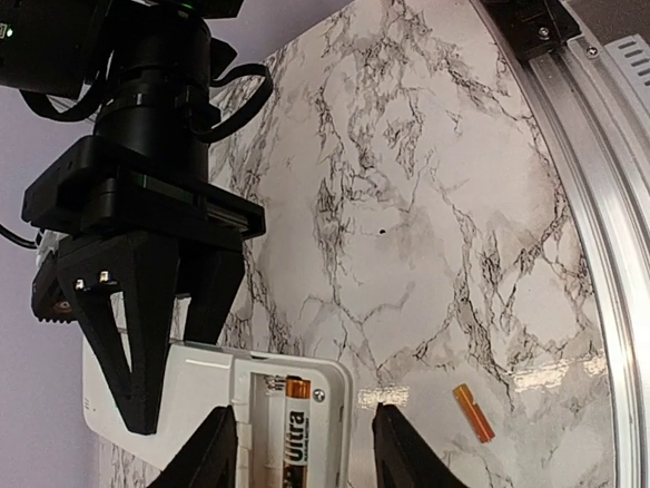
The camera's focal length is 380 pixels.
**Question:** Which side would I find the orange battery at x=475, y=416 on relative to my fingers, left or right?
Options: left | right
**Answer:** right

**Question:** Give the straight-line distance between the gold battery at x=297, y=418 and the tool tip.
**Answer:** 0.3 inches

**Question:** What's the along-axis gap between the gripper tips and the orange battery at x=475, y=416?
Options: 5.2 inches | 3.0 inches
**Answer:** 3.0 inches

**Question:** Along the gripper frame's vertical axis, how far is the orange battery at x=475, y=416 from where the gripper points?
Options: down by 4.2 inches | up by 4.2 inches
**Answer:** down by 4.2 inches

